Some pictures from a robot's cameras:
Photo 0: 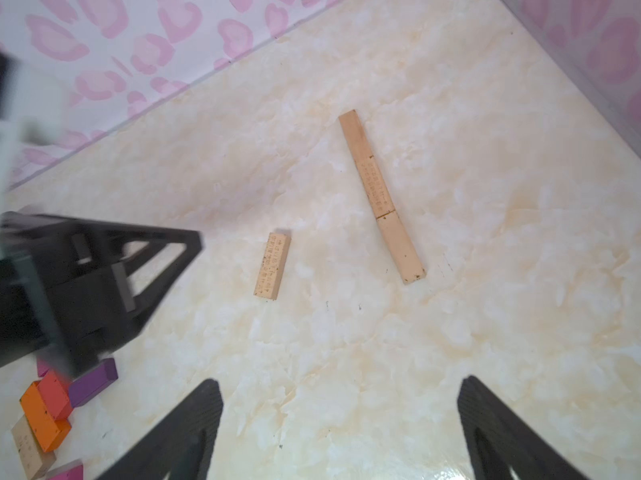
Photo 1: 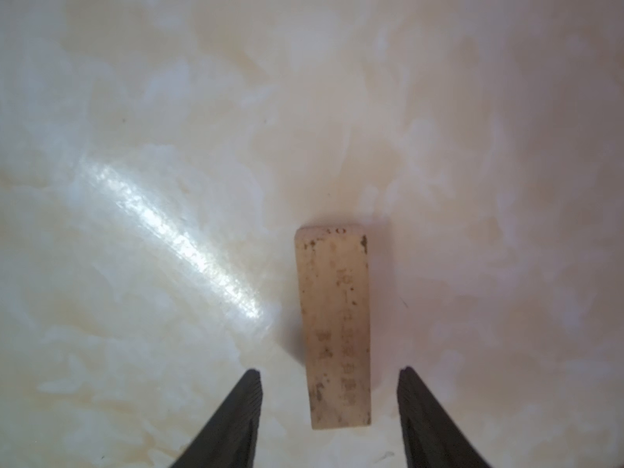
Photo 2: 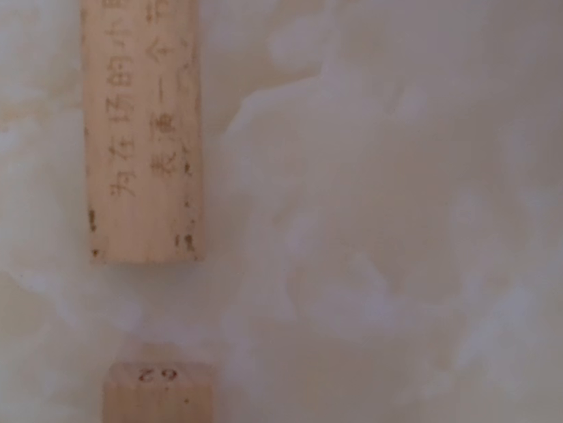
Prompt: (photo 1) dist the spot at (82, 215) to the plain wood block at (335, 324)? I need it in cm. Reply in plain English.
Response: The vector from the spot at (82, 215) to the plain wood block at (335, 324) has a length of 10.2 centimeters.

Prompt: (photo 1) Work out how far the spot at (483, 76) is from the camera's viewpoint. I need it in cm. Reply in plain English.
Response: The spot at (483, 76) sits 8.5 centimeters from the camera.

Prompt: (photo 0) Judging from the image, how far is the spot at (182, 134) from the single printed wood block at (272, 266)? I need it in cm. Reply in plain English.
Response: The direct distance between the spot at (182, 134) and the single printed wood block at (272, 266) works out to 29.6 centimeters.

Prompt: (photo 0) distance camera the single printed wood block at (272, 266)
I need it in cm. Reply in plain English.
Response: Relative to the camera, the single printed wood block at (272, 266) sits at a depth of 33.2 centimeters.

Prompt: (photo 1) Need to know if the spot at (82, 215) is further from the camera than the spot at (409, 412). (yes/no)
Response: yes

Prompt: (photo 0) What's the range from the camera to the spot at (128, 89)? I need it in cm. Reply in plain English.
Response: The spot at (128, 89) appears at a camera distance of 51.2 centimeters.

